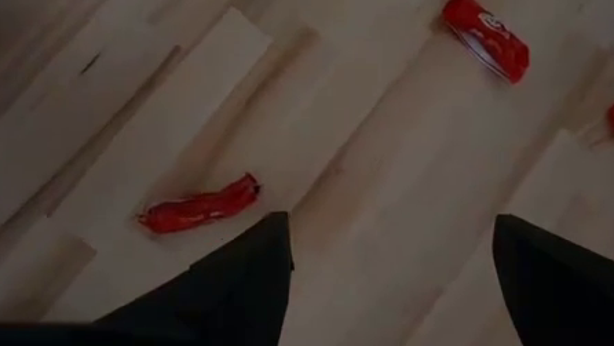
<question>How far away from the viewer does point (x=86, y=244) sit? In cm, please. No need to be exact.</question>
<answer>approx. 34 centimeters</answer>
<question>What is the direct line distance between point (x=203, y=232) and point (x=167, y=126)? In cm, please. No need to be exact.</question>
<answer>approx. 8 centimeters</answer>
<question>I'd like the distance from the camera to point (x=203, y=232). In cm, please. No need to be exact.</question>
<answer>approx. 35 centimeters</answer>
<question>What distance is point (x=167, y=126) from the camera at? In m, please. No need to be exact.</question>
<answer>approx. 0.35 meters</answer>
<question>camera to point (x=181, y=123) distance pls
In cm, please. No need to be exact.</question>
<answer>approx. 35 centimeters</answer>
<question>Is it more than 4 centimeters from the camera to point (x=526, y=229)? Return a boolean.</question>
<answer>true</answer>
